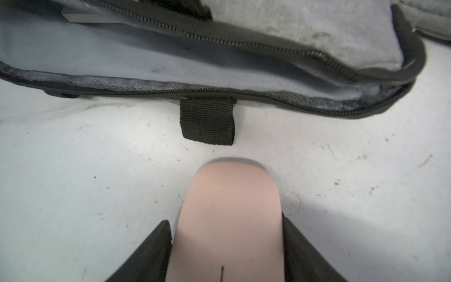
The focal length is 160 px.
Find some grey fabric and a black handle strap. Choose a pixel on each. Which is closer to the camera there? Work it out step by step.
Grey fabric: at (346, 27), depth ≈ 8.2 cm
Black handle strap: at (207, 122), depth ≈ 10.6 cm
Depths: 8.2 < 10.6
Closer to the camera: grey fabric
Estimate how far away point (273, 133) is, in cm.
11.9
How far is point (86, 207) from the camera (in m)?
0.12
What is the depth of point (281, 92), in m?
0.10
